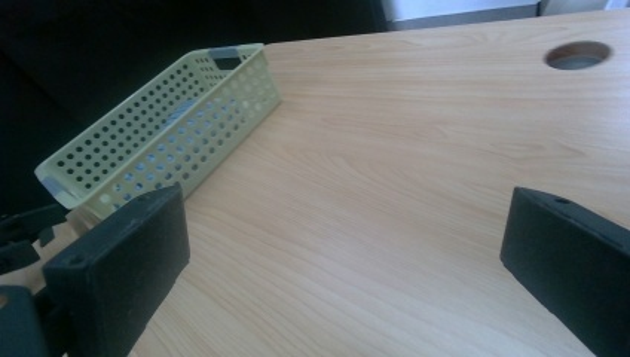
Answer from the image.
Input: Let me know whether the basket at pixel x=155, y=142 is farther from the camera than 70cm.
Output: no
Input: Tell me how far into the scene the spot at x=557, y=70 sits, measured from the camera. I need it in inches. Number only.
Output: 11.8
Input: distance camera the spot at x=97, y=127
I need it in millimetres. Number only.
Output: 470
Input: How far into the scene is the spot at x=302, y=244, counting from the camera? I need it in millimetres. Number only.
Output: 275
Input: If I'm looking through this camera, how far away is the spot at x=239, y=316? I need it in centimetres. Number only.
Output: 25.0
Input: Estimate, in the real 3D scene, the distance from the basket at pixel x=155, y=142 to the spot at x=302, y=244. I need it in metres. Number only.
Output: 0.195
